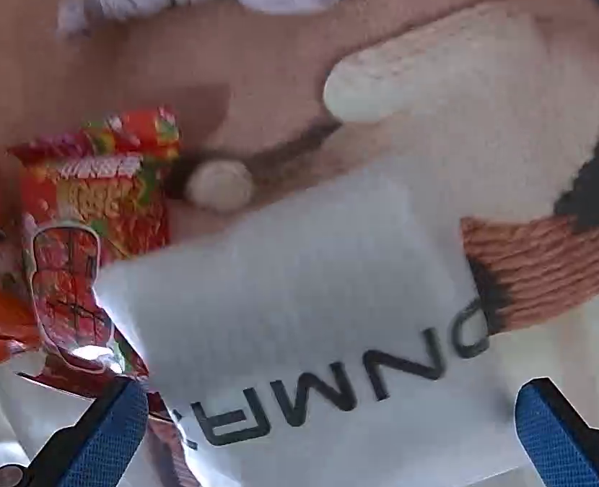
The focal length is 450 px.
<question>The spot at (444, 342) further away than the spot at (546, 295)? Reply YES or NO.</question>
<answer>NO</answer>
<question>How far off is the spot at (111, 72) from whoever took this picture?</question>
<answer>14.9 centimeters</answer>
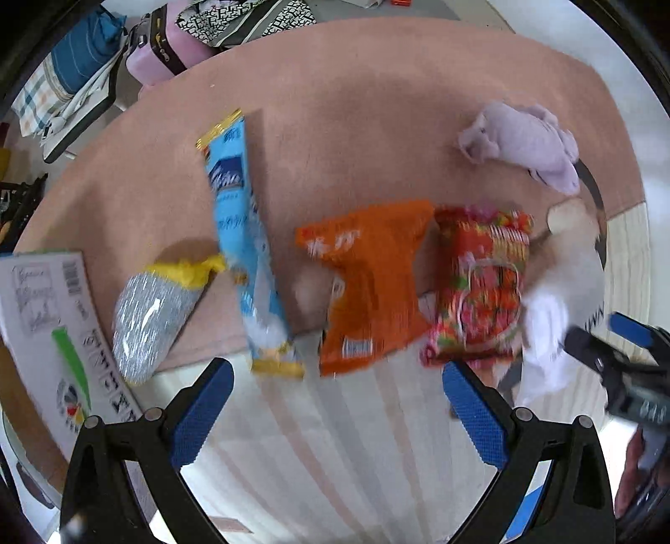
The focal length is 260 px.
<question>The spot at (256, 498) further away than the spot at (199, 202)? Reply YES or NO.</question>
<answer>YES</answer>
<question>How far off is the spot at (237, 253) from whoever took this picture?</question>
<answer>13.6 centimeters</answer>
